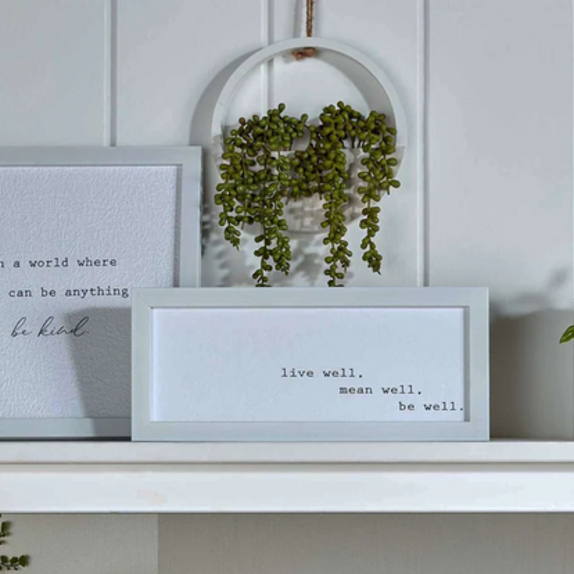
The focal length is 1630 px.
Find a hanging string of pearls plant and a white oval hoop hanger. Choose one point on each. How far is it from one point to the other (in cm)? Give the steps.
Hanging string of pearls plant: pixel (307, 175), depth: about 154.8 cm
White oval hoop hanger: pixel (352, 72), depth: about 158.7 cm
Difference across the image: about 11.5 cm
Depth difference = 158.7 - 154.8 = 3.9 cm
Distance = sqrt(difference across the image^2 + depth difference^2) = sqrt(11.5^2 + 3.9^2) = 12.1 cm
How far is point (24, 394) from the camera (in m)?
1.54
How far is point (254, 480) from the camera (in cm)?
136.1
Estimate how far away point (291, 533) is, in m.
1.61
